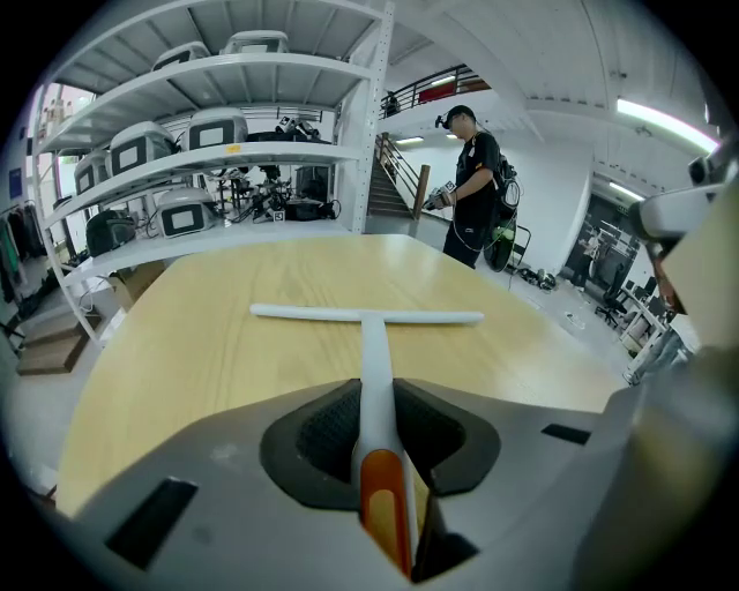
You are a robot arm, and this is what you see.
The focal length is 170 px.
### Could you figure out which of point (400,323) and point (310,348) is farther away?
point (400,323)

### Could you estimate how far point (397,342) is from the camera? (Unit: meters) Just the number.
0.148

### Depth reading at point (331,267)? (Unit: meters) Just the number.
0.269

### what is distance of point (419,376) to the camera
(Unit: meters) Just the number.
0.121

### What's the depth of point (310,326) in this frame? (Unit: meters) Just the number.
0.155

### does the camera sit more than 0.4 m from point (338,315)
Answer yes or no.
no

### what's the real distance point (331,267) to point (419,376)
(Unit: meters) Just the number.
0.207

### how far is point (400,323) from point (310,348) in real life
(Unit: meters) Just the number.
0.085

